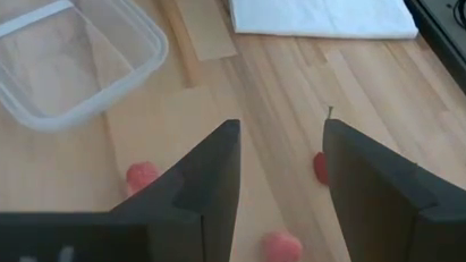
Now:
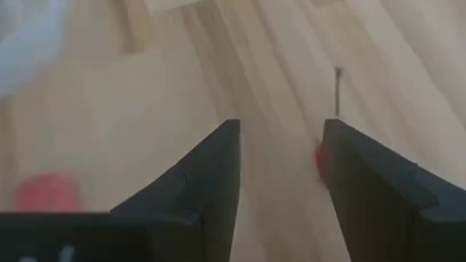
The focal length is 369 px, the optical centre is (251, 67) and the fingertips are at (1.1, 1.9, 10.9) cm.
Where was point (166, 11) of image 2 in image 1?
[210, 60]
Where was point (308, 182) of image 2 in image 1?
[312, 185]
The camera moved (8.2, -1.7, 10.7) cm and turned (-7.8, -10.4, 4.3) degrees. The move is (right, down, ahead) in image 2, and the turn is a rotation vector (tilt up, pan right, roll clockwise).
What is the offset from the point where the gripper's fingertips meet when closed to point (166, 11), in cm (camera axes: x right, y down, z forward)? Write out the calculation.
Match in image 1: (210, 60)
Lens distortion: small
With the camera's turn undone = (210, 60) rotated by (7.8, 10.4, -4.3) degrees = (275, 10)
Disparity in x = 275 - 166 = 109 px
Pixels from centre = 275 - 251 = 24 px
Depth = (focal length × move right - pixels from centre × move ahead) / disparity = (369 × 8.2 - 24 × 10.7) / 109 = (3025.8 - 256.8) / 109 = 2769 / 109 = 25.4 cm
Right of the camera = (x - centre x) × depth / focal length = (166 - 251) × 25.4 / 369 = -5.9 cm
Down from the camera = (y - centre y) × depth / focal length = (11 - 67) × 25.4 / 369 = -3.9 cm
From the fingertips = (right, down, depth) - fingertips = (-5.9, -3.9, 25.4) - (1.1, 1.9, 10.9) = (-7.0, -5.8, 14.5) cm
Between the fingers? no
